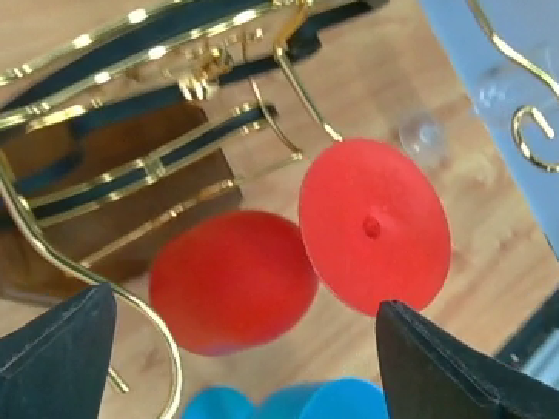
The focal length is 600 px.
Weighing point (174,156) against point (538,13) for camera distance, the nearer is point (174,156).
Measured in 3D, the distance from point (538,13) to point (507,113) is 0.179 metres.
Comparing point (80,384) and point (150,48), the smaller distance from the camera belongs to point (80,384).
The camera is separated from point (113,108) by 0.275 metres.
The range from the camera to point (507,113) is 0.592 metres.
